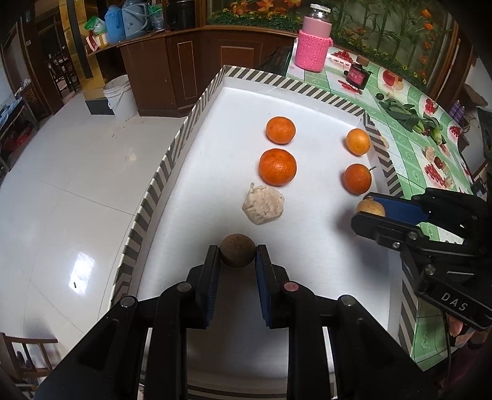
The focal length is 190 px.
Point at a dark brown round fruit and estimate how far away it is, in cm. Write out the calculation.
Position in the image: (237, 254)
Endpoints: (220, 250), (255, 250)
Size in pixels = 255 - 220 = 35 px
True size ~ 2.2 cm
Distance from the camera = focal length * true size / size in pixels = 190 * 2.2 / 35 = 11.9 cm
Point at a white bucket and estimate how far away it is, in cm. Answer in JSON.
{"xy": [120, 95], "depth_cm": 119.8}
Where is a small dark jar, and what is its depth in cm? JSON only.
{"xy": [357, 75], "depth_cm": 32.6}
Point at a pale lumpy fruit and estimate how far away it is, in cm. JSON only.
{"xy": [263, 205], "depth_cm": 13.6}
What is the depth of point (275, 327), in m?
0.066
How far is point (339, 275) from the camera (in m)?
0.130
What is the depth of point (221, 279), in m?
0.123
